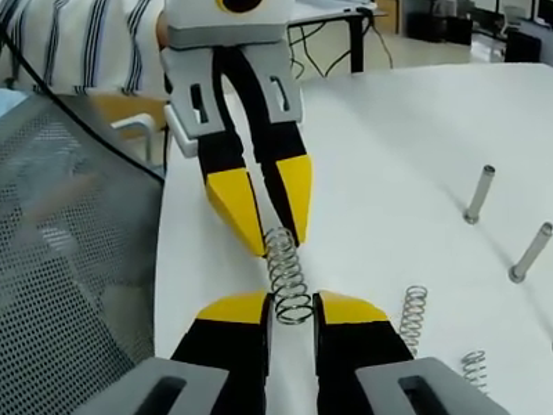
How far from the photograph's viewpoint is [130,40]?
0.199 m

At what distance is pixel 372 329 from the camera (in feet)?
0.265

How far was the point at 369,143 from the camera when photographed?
34.8cm

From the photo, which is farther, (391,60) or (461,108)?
(391,60)

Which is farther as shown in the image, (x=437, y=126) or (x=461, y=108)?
(x=461, y=108)

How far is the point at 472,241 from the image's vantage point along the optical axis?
21.6 cm

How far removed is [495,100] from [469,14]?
5154 millimetres

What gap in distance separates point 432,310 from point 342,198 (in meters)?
0.139

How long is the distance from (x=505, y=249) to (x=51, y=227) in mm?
383

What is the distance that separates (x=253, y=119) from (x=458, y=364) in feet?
0.693

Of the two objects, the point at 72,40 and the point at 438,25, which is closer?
the point at 72,40

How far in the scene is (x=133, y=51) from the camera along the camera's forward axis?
205 millimetres

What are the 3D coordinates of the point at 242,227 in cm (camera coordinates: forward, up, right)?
(14.4, -1.0, -1.7)

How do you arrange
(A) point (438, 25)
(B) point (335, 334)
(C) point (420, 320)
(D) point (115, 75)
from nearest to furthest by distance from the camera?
1. (B) point (335, 334)
2. (C) point (420, 320)
3. (D) point (115, 75)
4. (A) point (438, 25)

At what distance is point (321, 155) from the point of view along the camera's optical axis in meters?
0.338

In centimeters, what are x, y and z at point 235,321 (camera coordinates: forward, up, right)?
(8.9, -3.7, -1.3)

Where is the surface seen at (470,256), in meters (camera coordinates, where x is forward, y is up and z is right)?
(0.206, -0.047, 0.162)

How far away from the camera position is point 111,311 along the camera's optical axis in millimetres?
203

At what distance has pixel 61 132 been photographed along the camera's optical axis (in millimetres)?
217

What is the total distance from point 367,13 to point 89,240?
0.511 m

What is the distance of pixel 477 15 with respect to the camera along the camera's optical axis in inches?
129.23

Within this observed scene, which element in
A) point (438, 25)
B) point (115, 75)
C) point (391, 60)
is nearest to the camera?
point (115, 75)

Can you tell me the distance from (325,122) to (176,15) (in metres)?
0.302
